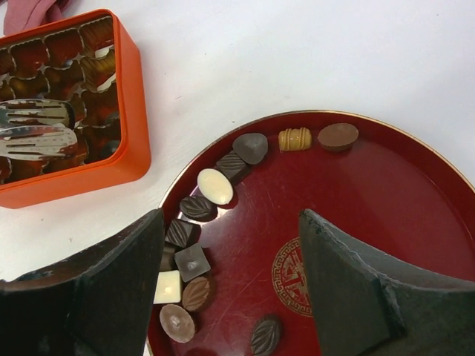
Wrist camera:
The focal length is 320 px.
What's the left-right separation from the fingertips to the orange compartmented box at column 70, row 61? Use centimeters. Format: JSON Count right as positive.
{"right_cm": -18.4}

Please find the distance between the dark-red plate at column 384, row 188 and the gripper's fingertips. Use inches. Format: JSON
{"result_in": 7.9}

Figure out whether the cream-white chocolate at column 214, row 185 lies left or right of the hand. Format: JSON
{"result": "left"}

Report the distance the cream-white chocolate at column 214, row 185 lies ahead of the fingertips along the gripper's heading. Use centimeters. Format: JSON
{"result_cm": 10.6}

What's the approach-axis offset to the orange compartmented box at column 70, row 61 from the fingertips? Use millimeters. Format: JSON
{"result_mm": 250}

